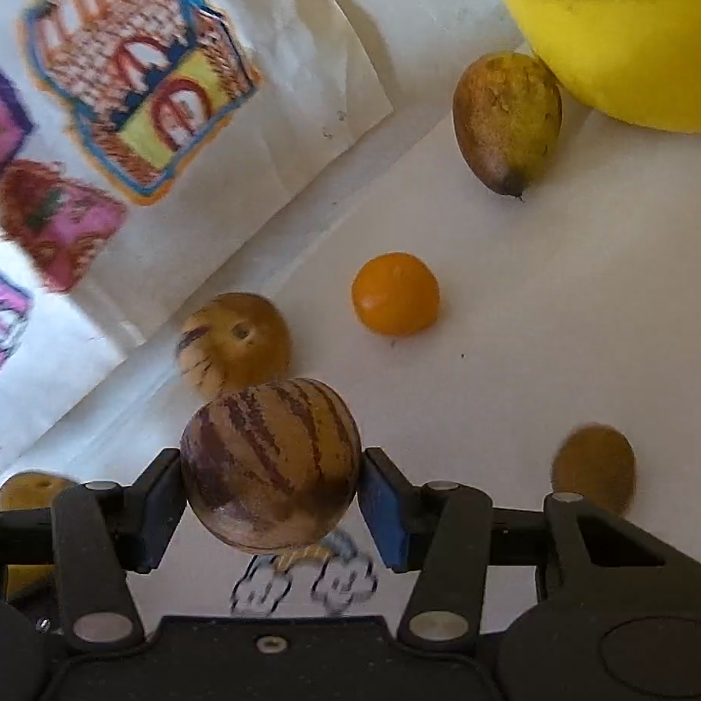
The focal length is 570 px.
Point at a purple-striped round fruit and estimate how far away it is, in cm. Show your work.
Pixel: (270, 448)
Endpoints: (186, 484), (361, 455)
Size in pixels = √((361 - 186)² + (484 - 455)²) = 177 px
Actual size ≈ 4.1 cm
Depth = focal length × actual size / size in pixels = 570 × 4.1 / 177 = 13.2 cm
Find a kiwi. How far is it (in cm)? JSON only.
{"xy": [593, 469], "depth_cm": 14.0}
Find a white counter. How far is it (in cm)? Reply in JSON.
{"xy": [649, 334], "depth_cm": 17.0}
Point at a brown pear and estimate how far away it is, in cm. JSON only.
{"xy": [507, 123], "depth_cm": 21.9}
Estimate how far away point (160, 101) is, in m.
0.23
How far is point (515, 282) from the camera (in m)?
0.22
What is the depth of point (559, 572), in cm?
6.6
